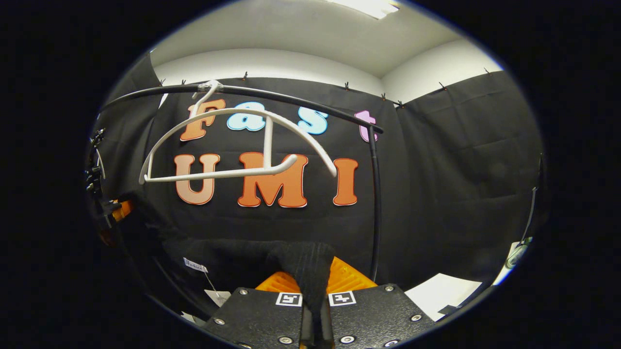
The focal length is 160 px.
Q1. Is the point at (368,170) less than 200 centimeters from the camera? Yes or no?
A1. yes

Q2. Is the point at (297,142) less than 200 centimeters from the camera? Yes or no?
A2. yes

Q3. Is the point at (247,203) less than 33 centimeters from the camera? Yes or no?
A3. no

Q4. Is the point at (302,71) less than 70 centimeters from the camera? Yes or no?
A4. no

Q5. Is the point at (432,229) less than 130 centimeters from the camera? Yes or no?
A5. yes

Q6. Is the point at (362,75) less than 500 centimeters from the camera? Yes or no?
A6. yes

